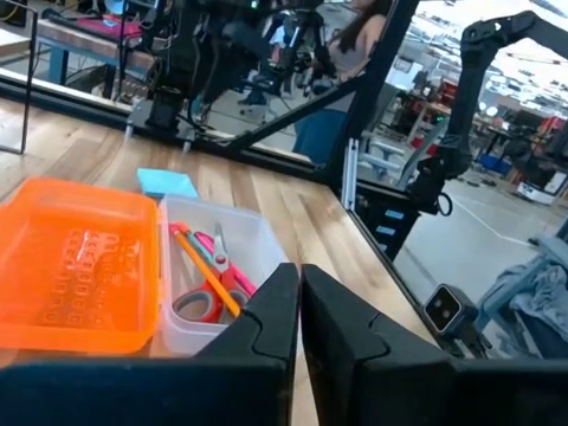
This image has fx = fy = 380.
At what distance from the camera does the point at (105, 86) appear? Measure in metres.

It's about 1.906 metres away.

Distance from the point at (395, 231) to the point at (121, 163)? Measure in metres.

Somewhere around 0.630 metres.

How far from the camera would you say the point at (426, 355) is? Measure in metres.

The depth is 0.059 metres.

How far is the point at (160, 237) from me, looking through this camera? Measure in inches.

The point at (160, 237) sits about 15.4 inches away.

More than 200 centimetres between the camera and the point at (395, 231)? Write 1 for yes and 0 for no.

0

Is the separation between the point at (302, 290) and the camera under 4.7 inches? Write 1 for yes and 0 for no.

1

